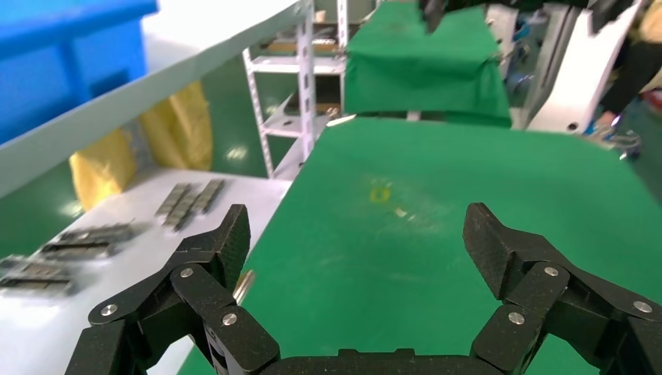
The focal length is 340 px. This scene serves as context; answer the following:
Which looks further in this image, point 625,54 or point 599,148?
point 625,54

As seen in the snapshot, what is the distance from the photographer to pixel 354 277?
43.8cm

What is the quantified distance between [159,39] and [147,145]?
52.1 centimetres

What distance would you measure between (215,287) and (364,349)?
30.8 centimetres

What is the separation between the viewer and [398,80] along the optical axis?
1.345 m

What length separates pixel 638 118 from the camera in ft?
8.227

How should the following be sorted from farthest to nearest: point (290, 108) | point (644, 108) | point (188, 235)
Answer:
point (644, 108) → point (290, 108) → point (188, 235)

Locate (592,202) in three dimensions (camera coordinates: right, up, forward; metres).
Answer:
(0.420, -0.018, 0.544)

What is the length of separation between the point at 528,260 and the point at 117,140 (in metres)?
0.851

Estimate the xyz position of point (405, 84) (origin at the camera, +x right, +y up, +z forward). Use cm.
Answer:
(29.2, 42.6, 135.0)

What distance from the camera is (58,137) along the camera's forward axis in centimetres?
21.2

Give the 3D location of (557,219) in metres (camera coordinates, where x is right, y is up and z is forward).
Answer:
(0.344, -0.042, 0.516)

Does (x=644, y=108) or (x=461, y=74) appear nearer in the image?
(x=461, y=74)

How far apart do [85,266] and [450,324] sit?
618mm

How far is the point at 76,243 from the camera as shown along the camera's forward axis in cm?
62.6

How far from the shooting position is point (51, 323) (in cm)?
51.9

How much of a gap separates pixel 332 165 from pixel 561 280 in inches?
21.84

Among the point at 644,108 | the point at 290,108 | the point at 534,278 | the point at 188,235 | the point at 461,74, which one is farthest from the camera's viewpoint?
the point at 644,108

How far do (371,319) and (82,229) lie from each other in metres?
0.604

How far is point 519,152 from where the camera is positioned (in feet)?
2.174

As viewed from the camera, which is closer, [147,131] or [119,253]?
[119,253]

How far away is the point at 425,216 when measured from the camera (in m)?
0.526

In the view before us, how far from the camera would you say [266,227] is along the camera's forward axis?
51.5cm
